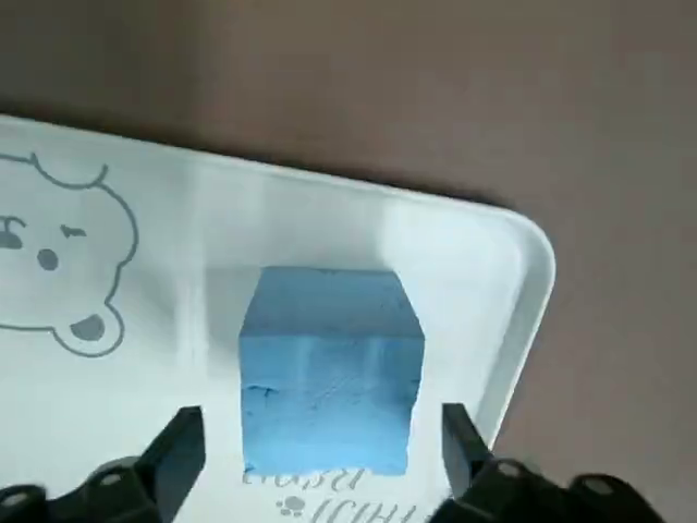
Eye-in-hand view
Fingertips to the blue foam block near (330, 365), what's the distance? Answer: 17 millimetres
